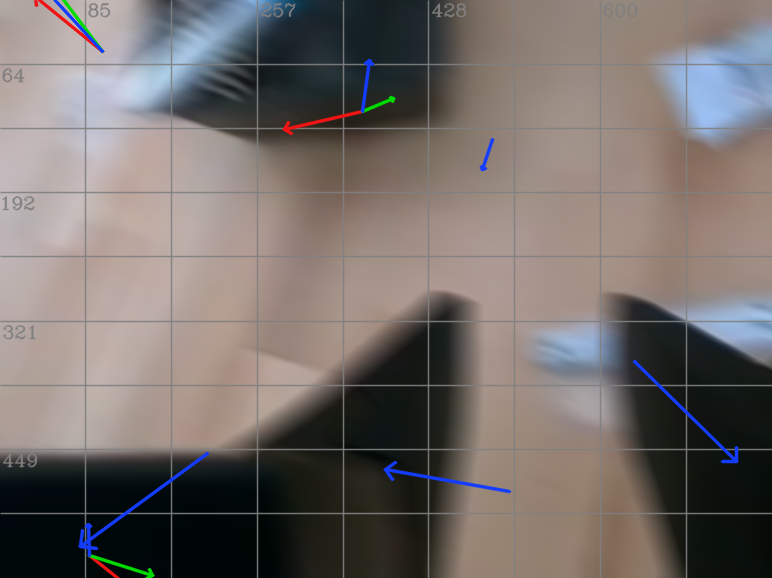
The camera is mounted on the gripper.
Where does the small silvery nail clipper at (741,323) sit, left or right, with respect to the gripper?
Right
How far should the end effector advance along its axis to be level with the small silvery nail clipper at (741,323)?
3.2 inches
